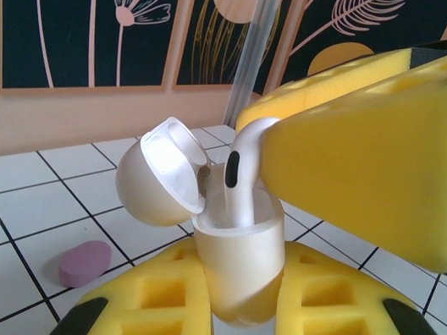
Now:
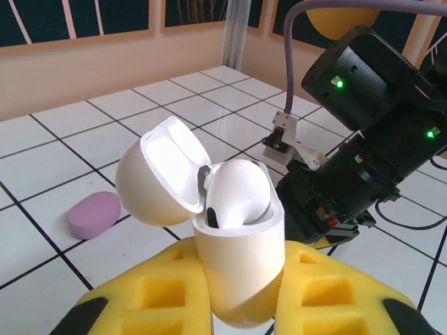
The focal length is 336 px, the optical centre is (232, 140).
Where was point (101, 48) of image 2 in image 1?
[114, 98]
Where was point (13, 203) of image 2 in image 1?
[7, 240]
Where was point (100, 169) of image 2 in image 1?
[96, 216]
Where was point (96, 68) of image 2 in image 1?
[106, 115]
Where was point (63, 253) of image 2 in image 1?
[49, 299]
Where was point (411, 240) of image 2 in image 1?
hidden
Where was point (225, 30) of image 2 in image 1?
[231, 92]
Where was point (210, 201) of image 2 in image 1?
moved
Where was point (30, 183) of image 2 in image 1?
[27, 221]
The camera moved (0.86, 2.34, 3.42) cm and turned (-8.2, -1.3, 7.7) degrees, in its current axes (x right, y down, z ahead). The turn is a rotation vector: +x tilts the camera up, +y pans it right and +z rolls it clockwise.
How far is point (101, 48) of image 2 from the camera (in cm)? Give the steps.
In image 1: (114, 98)
Lens distortion: small
Corrected for the turn = (114, 98) rotated by (8.2, 1.3, -7.7) degrees = (112, 65)
Shift in y = 65 − 48 = 17 px
Pixels from centre = 65 − 140 = -75 px
Depth = (focal length × move down − pixels from centre × move ahead) ÷ shift = (336 × 2.34 − (-75) × 3.42) ÷ 17 = (786.24 − (-256.5)) ÷ 17 = 1042.74 ÷ 17 = 61.3 cm
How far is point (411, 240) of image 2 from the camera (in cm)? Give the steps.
In image 1: hidden, so can't triangulate
Depth ≈ 42.3 cm
